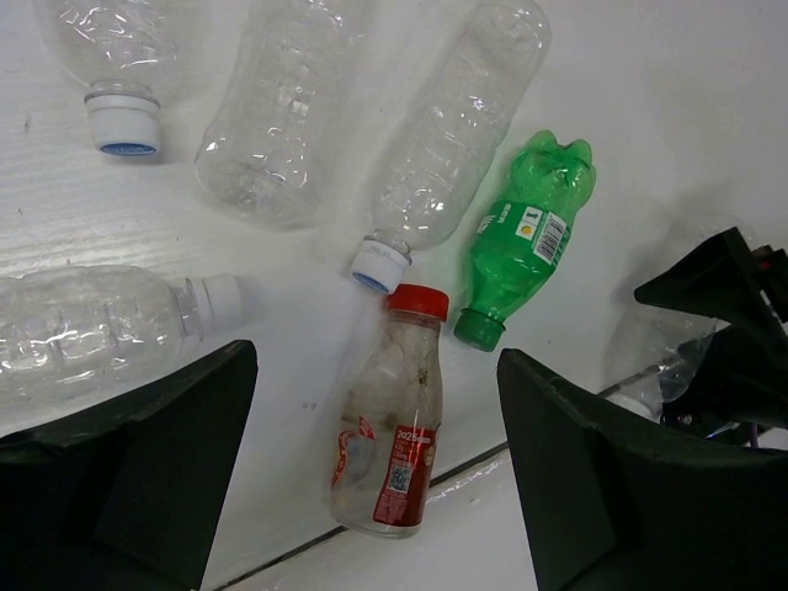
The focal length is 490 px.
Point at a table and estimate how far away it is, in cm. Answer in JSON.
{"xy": [690, 100], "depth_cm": 47.3}
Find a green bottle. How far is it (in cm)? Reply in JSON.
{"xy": [523, 240], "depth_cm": 30.9}
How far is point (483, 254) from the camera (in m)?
0.322
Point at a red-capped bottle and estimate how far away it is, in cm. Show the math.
Pixel: (388, 420)
Edges: (372, 531), (412, 285)
Size in pixels = √((412 - 372)² + (531 - 285)²) = 249 px
Physical size ≈ 14.3 cm
Depth = focal length · physical size / size in pixels = 490 · 14.3 / 249 = 28.1 cm
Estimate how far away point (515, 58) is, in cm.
36.9
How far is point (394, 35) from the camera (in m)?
0.328
